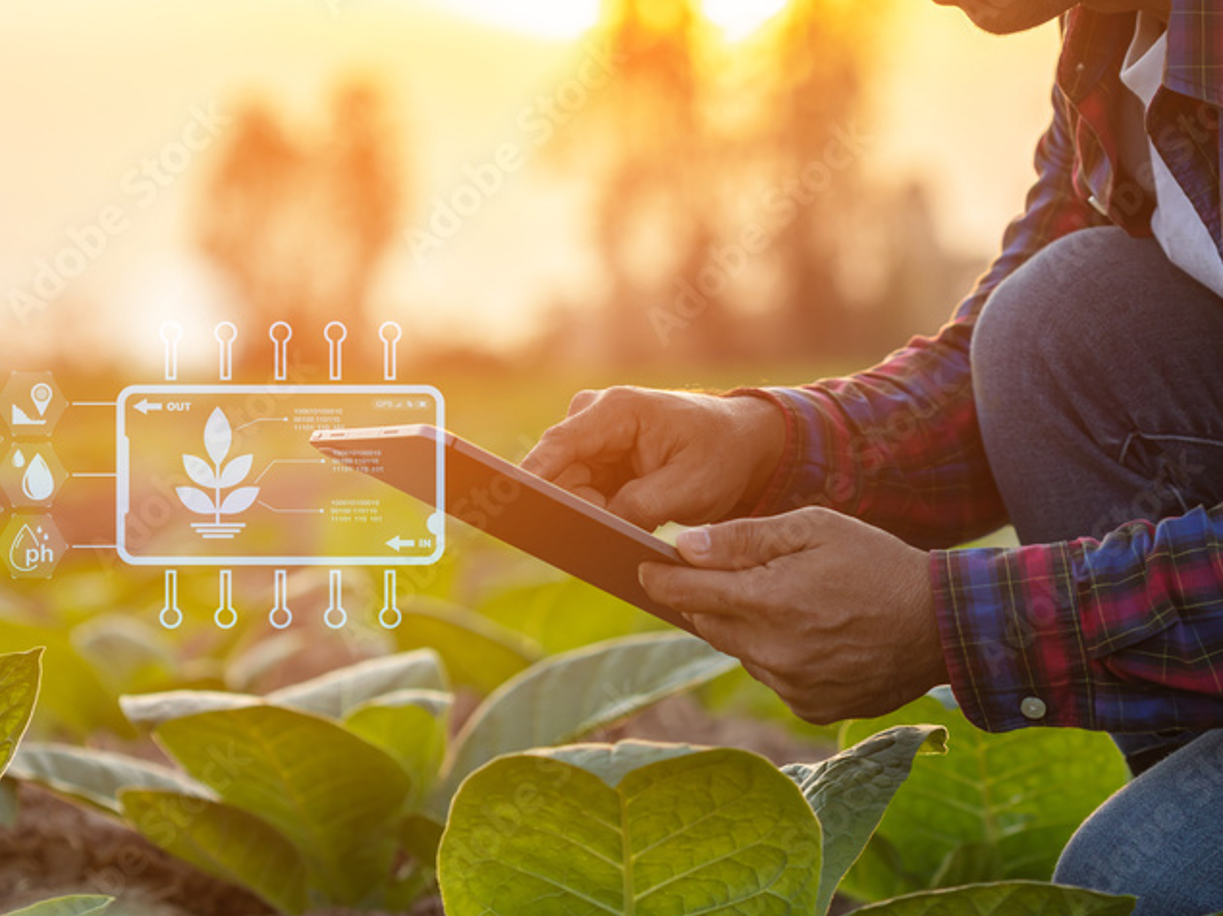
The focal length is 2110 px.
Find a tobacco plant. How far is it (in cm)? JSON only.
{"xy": [348, 766], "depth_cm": 133.4}
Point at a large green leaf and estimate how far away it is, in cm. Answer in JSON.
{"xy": [629, 880], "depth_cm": 104.9}
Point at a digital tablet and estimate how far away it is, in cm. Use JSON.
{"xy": [510, 508], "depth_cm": 111.8}
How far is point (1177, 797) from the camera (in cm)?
114.5
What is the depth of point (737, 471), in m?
1.35
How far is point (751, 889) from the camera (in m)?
1.05
